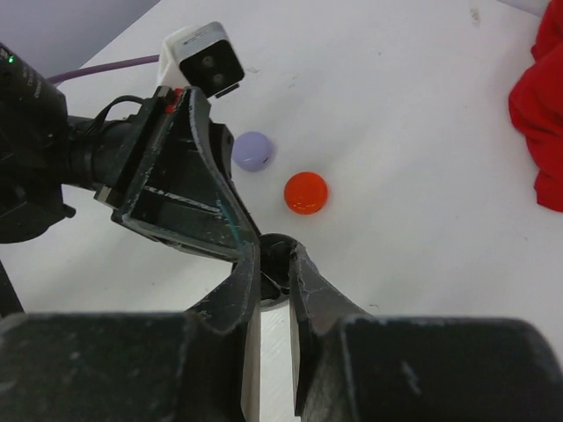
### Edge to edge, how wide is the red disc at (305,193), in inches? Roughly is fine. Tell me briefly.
A gripper closing on the red disc at (305,193) needs an opening of about 2 inches.

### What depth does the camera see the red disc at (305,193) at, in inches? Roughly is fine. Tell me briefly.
From the viewpoint of this photo, the red disc at (305,193) is 15 inches away.

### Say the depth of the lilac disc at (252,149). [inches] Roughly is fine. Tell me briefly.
Measured from the camera, the lilac disc at (252,149) is 16 inches away.

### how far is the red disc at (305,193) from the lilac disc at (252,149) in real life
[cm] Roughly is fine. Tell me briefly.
distance from the lilac disc at (252,149) to the red disc at (305,193) is roughly 9 centimeters

